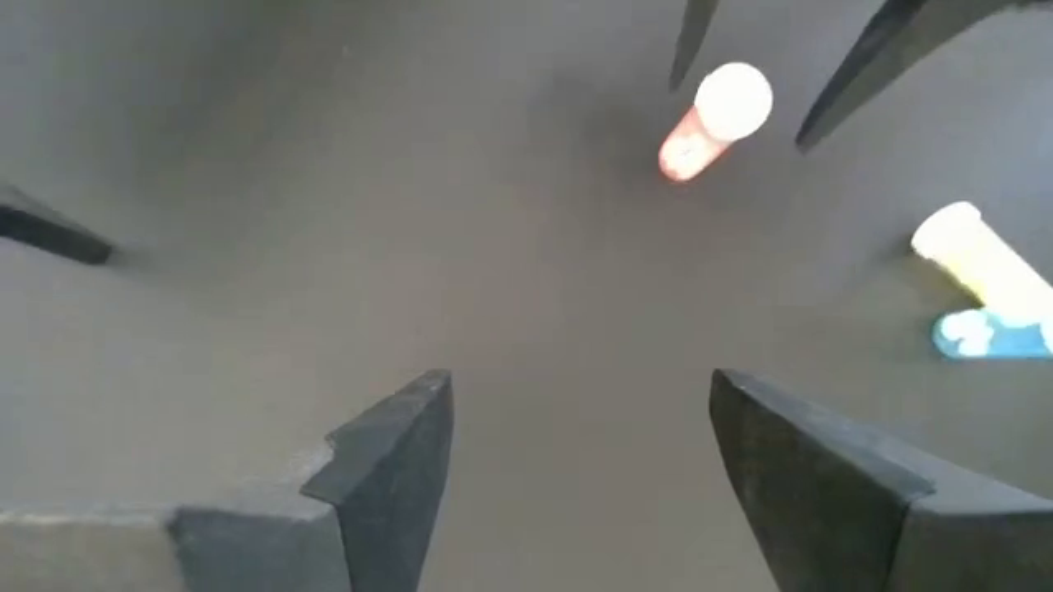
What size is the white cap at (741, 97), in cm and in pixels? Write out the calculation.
True span ≈ 2.8 cm
Edges: (700, 118), (768, 84)
Span in pixels = sqrt((768 - 700)^2 + (118 - 84)^2) = 76 px
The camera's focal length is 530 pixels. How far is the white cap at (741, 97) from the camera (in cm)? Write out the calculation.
Depth = focal length * true span / span in pixels = 530 * 2.8 / 76 = 19.5 cm
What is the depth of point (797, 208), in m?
0.270
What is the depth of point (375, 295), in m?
0.243
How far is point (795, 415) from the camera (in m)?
0.079
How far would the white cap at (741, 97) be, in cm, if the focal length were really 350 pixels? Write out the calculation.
Depth = focal length * true span / span in pixels = 350 * 2.8 / 76 = 12.9 cm
